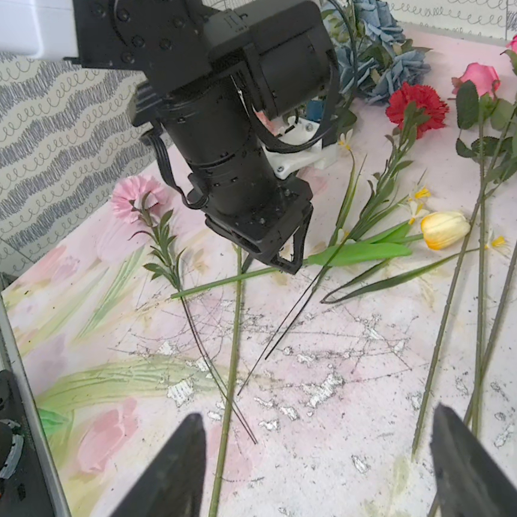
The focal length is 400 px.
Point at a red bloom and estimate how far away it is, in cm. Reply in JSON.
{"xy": [412, 93], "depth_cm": 49.4}
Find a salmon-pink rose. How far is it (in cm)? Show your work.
Position in the image: (481, 73)
Endpoints: (452, 77), (499, 79)
Size in the image = sqrt((499 - 452)**2 + (79 - 77)**2) = 47 px
Real size ~ 5.4 cm
Distance from the camera = focal length * real size / size in the image = 400 * 5.4 / 47 = 46.0 cm
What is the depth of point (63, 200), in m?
0.648
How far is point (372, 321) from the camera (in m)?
0.380
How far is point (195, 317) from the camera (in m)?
0.446
